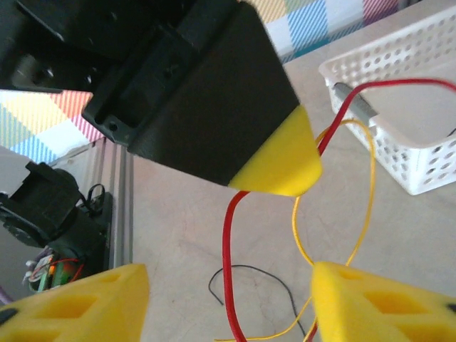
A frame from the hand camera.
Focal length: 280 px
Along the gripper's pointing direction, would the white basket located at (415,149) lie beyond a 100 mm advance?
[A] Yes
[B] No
A
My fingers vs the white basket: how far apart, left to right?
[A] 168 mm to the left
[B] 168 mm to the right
B
